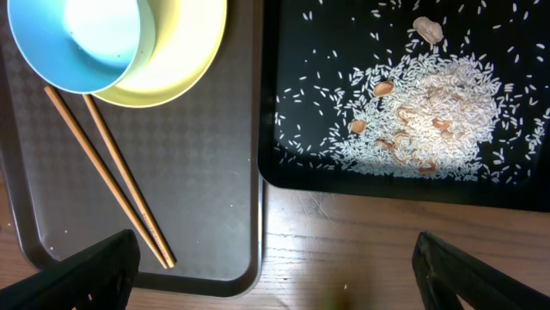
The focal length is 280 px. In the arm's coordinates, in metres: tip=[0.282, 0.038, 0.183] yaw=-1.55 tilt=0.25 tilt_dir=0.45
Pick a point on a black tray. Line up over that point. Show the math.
Black tray: pixel (331, 33)
Spot straight below the gripper: (293, 149)
Gap right in the image ~ 0.033 m
Gap up in the image ~ 0.110 m
Image right, in the arm's axes = (cos(yaw), sin(yaw)) = (cos(-1.55), sin(-1.55)) = (0.021, -1.000)
Image up, in the arm's axes = (-sin(yaw), cos(yaw)) = (1.000, 0.021)
Move = gap right * image right + gap up * image up = 0.033 * (0.021, -1.000) + 0.110 * (1.000, 0.021) = (0.111, -0.031) m
Goal = tip + move = (0.282, 0.038) + (0.111, -0.031) = (0.393, 0.007) m
Length of the move = sqrt(0.111**2 + (-0.031)**2) = 0.115 m
Lined up to begin with (within 0.02 m)? 0.115 >= 0.02, so no
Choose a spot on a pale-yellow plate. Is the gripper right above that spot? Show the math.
Pale-yellow plate: pixel (190, 20)
Spot straight below the gripper: (293, 149)
Gap right in the image ~ -0.098 m
Gap up in the image ~ 0.123 m
Image right, in the arm's axes = (cos(yaw), sin(yaw)) = (cos(-1.55), sin(-1.55)) = (0.021, -1.000)
Image up, in the arm's axes = (-sin(yaw), cos(yaw)) = (1.000, 0.021)
Move = gap right * image right + gap up * image up = -0.098 * (0.021, -1.000) + 0.123 * (1.000, 0.021) = (0.121, 0.101) m
Goal = tip + move = (0.282, 0.038) + (0.121, 0.101) = (0.403, 0.139) m
Length of the move = sqrt(0.121**2 + 0.101**2) = 0.158 m
Lined up (within 0.02 m)? 0.158 >= 0.02, so no
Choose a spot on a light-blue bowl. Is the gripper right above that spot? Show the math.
Light-blue bowl: pixel (84, 39)
Spot straight below the gripper: (293, 149)
Gap right in the image ~ -0.211 m
Gap up in the image ~ 0.108 m
Image right, in the arm's axes = (cos(yaw), sin(yaw)) = (cos(-1.55), sin(-1.55)) = (0.021, -1.000)
Image up, in the arm's axes = (-sin(yaw), cos(yaw)) = (1.000, 0.021)
Move = gap right * image right + gap up * image up = -0.211 * (0.021, -1.000) + 0.108 * (1.000, 0.021) = (0.104, 0.213) m
Goal = tip + move = (0.282, 0.038) + (0.104, 0.213) = (0.386, 0.251) m
Length of the move = sqrt(0.104**2 + 0.213**2) = 0.237 m
Lined up (within 0.02 m)? 0.237 >= 0.02, so no
